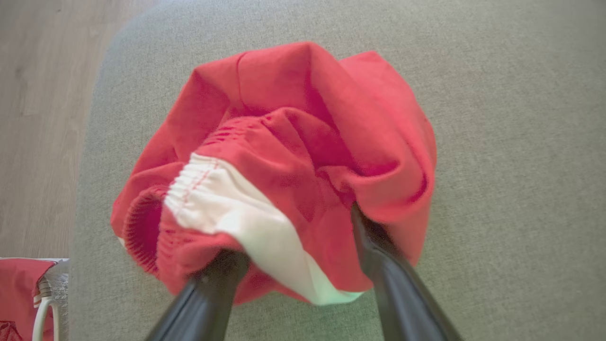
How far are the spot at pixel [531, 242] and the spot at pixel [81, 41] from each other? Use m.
Straight line: 1.105 m.

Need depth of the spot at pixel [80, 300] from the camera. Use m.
0.155 m or so.

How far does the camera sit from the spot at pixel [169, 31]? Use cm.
25.1 cm or so.

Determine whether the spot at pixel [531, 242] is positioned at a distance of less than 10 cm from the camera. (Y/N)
N

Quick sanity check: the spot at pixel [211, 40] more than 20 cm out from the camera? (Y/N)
Y

